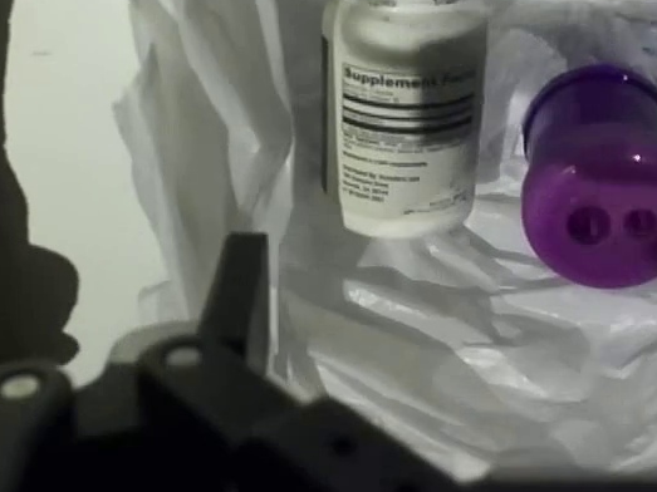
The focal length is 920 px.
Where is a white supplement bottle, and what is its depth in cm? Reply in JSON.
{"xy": [403, 16], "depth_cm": 23.5}
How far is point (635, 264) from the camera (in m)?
0.24
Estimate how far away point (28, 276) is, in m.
0.35
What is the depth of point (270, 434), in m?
0.09
